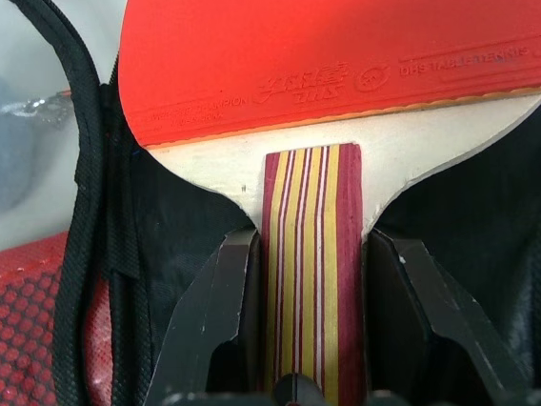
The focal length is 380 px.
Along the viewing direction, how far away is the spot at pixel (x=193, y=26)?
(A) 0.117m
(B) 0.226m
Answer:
(A) 0.117m
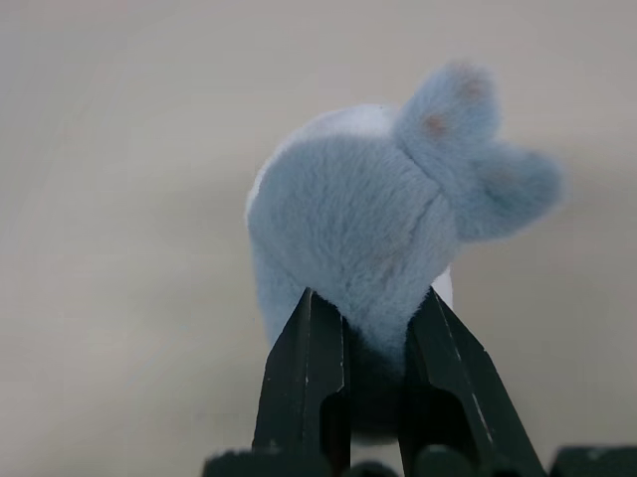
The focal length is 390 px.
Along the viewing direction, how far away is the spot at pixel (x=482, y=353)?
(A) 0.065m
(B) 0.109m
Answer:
(A) 0.065m
